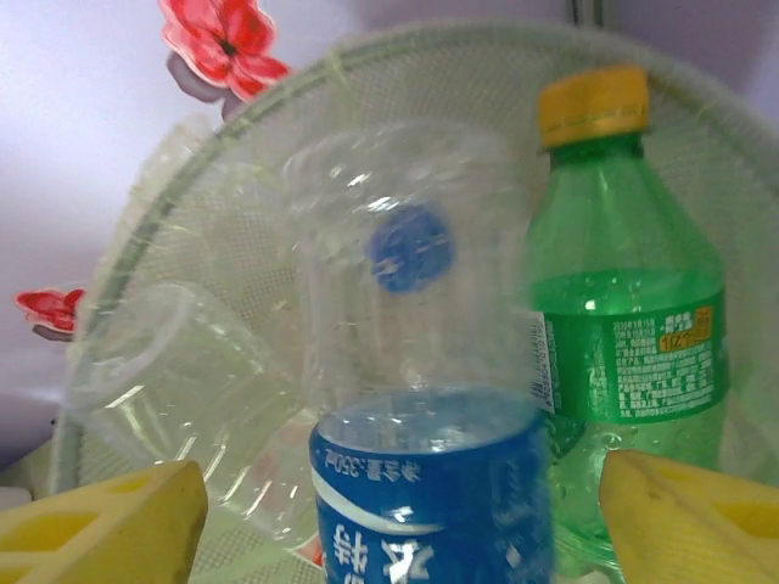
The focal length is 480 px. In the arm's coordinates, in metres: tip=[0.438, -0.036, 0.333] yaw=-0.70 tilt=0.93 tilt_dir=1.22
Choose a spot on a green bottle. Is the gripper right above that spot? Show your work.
Green bottle: at (627, 353)
Going straight down, the gripper lands at: (426, 480)
Gap right in the picture ≈ 0.046 m
Gap up in the picture ≈ 0.031 m
Picture right, in the arm's axes = (cos(yaw), sin(yaw)) = (cos(-0.70), sin(-0.70)) = (0.765, -0.644)
Picture up, in the arm's axes = (-sin(yaw), cos(yaw)) = (0.644, 0.765)
Move = gap right × picture right + gap up × picture up = 0.046 × (0.765, -0.644) + 0.031 × (0.644, 0.765) = (0.055, -0.006) m
New position = tip + move = (0.438, -0.036) + (0.055, -0.006) = (0.493, -0.042) m
Distance to move = √(0.055² + (-0.006)²) = 0.055 m
Lined up (within 0.02 m)? 0.055 ≥ 0.02, so no
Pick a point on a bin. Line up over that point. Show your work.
Bin: at (401, 73)
Going straight down, the gripper lands at: (426, 480)
Gap right in the picture ≈ -0.014 m
Gap up in the picture ≈ 0.157 m
Picture right, in the arm's axes = (cos(yaw), sin(yaw)) = (cos(-0.70), sin(-0.70)) = (0.765, -0.644)
Picture up, in the arm's axes = (-sin(yaw), cos(yaw)) = (0.644, 0.765)
Move = gap right × picture right + gap up × picture up = -0.014 × (0.765, -0.644) + 0.157 × (0.644, 0.765) = (0.090, 0.129) m
New position = tip + move = (0.438, -0.036) + (0.090, 0.129) = (0.528, 0.093) m
Distance to move = √(0.090² + 0.129²) = 0.157 m
Already lined up (within 0.02 m)? 0.157 ≥ 0.02, so no
